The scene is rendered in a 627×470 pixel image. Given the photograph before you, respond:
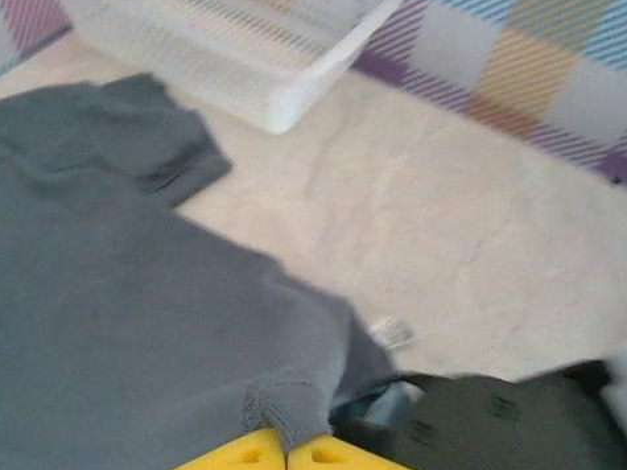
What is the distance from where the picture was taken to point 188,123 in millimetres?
540

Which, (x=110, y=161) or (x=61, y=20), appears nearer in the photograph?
(x=110, y=161)

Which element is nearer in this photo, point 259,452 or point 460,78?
point 259,452

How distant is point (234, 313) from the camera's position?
41.3 cm

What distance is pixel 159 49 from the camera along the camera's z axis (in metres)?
0.518

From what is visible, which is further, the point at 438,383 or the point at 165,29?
the point at 165,29

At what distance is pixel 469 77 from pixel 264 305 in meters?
0.411

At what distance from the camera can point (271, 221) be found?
48.0cm

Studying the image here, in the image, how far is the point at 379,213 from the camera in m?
0.503

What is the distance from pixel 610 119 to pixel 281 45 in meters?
0.387

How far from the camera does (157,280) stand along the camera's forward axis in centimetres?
42.5

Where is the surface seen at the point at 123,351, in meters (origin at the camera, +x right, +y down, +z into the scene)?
(-0.145, 0.089, 0.383)

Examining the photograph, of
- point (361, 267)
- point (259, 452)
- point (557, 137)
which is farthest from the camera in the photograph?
point (557, 137)

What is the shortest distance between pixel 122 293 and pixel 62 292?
0.156ft

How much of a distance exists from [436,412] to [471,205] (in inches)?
15.12

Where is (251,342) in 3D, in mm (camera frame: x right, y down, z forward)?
(-48, 84, 396)

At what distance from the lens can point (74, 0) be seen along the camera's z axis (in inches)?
20.47

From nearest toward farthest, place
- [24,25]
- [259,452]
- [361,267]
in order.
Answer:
[259,452]
[361,267]
[24,25]

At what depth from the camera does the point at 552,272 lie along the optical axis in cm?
48.5

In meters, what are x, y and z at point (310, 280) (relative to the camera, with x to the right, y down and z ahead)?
(-0.003, 0.040, 0.445)

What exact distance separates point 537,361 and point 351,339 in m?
0.156

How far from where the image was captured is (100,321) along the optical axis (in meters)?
0.396

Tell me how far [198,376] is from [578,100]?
517mm
